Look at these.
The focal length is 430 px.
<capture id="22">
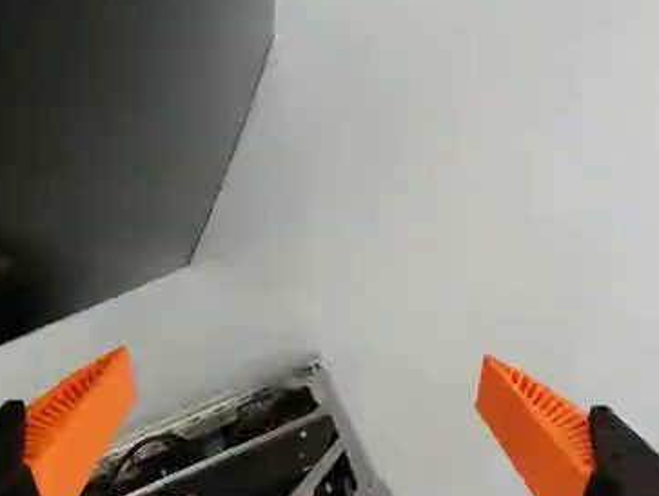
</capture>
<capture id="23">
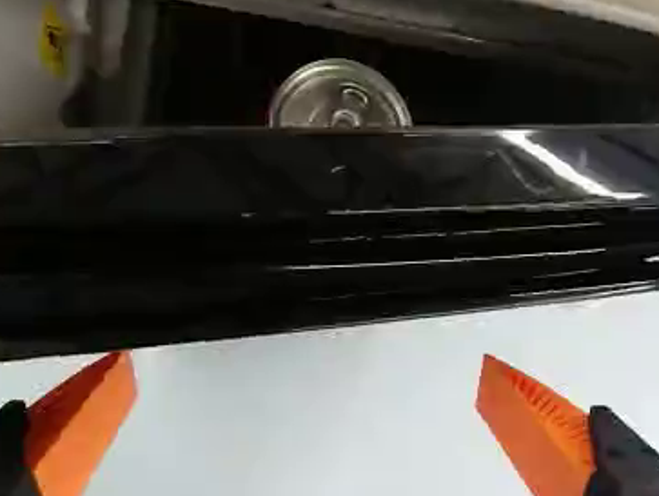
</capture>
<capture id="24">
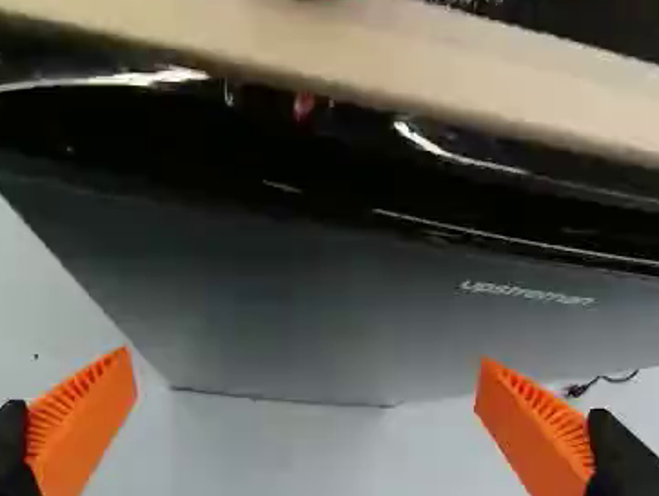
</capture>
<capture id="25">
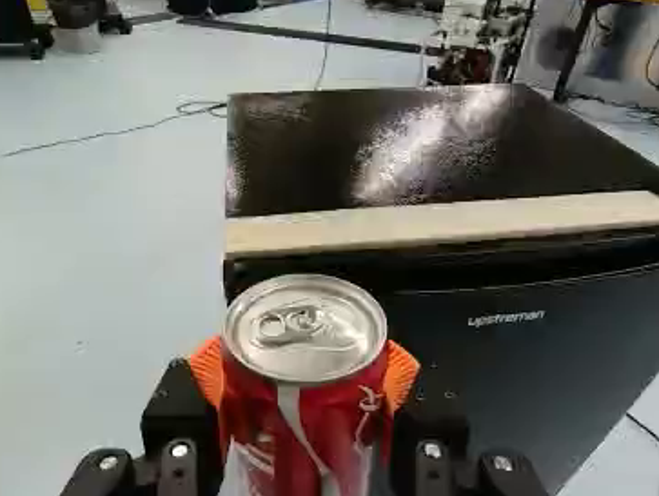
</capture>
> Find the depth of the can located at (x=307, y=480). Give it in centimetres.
14.8 cm.
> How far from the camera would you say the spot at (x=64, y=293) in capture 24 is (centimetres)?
78.8 cm.
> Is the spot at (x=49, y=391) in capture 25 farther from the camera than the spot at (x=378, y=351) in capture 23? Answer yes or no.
Yes.
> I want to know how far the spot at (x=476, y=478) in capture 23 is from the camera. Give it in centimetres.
87.1 cm.
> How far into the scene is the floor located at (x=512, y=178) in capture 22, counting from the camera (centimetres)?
92.8 cm.
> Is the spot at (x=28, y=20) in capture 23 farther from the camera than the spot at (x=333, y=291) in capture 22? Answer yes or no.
No.
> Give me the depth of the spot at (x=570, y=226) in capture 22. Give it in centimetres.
94.9 cm.
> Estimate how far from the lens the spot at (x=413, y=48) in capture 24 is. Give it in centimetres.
16.6 cm.
